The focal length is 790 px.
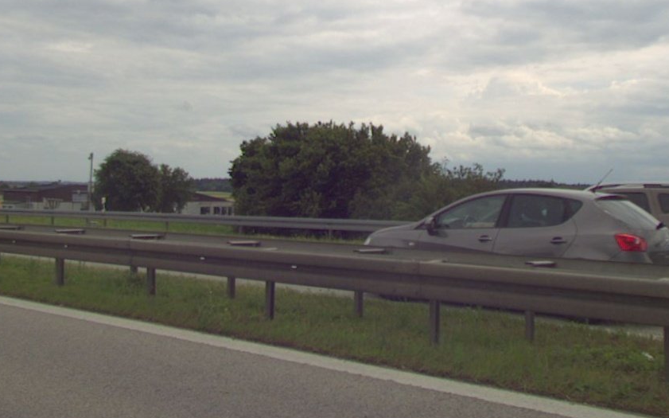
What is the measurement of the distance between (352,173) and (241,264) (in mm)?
28444

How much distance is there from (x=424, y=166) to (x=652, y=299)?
33166 mm

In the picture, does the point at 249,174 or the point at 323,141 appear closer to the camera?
the point at 323,141

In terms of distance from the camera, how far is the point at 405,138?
38.8 metres

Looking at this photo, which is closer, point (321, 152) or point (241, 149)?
point (321, 152)

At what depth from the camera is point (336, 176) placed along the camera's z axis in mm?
37553

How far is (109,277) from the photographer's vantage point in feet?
38.6

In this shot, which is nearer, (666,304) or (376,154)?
(666,304)

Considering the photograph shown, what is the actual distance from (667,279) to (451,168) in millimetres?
28482

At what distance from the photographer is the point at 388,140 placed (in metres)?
40.1

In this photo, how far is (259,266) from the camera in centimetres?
778

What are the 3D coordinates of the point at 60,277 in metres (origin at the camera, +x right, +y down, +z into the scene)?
(-4.08, 0.98, 11.71)

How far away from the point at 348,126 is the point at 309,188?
12.8ft

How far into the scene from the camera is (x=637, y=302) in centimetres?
559

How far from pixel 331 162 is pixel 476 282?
3058 cm

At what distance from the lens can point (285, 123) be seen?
4027 centimetres

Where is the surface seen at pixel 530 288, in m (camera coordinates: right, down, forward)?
(1.49, 0.58, 6.12)

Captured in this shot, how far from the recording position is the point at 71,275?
12.2 metres

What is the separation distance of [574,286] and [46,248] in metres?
7.09

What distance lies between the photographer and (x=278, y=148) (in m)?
38.6

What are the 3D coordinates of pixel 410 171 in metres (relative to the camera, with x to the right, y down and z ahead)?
(3.57, -1.78, 38.17)

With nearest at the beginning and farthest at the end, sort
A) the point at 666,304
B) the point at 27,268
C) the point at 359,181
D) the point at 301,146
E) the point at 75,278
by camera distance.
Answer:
1. the point at 666,304
2. the point at 75,278
3. the point at 27,268
4. the point at 359,181
5. the point at 301,146

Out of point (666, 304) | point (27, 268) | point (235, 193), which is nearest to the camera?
point (666, 304)
